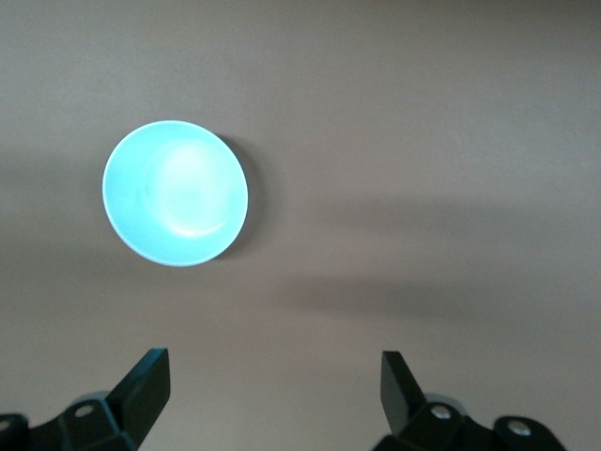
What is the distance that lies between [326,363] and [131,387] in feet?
0.918

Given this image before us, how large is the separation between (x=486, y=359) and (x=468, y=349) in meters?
0.024

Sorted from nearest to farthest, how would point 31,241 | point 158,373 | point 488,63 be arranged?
point 158,373, point 488,63, point 31,241

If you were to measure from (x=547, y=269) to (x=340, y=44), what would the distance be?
0.956 feet

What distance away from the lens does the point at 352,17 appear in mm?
311

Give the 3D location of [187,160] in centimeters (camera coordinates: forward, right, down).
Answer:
(32.9, -10.5, -6.1)

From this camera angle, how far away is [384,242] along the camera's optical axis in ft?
1.145

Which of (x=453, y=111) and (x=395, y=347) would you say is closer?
(x=453, y=111)

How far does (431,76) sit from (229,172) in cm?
19.9

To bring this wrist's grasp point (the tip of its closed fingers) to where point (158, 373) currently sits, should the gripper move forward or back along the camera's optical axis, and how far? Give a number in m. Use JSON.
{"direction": "back", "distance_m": 0.025}

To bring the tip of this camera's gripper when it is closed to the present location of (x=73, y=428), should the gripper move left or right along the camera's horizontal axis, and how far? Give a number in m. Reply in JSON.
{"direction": "left", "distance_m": 0.052}

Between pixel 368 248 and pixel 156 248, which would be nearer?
pixel 156 248

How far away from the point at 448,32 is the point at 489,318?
0.899 ft

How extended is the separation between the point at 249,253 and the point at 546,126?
0.299m

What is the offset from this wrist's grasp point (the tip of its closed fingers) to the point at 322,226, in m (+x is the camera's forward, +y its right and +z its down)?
(0.182, 0.029, -0.060)

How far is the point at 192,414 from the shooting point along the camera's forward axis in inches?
15.09

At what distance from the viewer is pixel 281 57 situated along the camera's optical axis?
31.7 centimetres

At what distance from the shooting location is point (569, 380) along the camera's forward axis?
14.82 inches

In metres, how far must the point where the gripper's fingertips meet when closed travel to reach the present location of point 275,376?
0.232

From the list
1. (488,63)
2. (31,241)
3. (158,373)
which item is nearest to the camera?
(158,373)

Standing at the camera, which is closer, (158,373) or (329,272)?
(158,373)

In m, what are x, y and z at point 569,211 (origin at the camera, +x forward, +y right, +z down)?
(0.344, 0.255, -0.014)

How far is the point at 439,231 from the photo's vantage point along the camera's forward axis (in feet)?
1.139

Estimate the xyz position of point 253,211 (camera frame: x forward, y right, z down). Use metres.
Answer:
(0.344, -0.047, -0.014)

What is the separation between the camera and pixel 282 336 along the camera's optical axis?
36.7 cm

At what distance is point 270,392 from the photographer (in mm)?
378

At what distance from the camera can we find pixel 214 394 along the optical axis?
14.92 inches
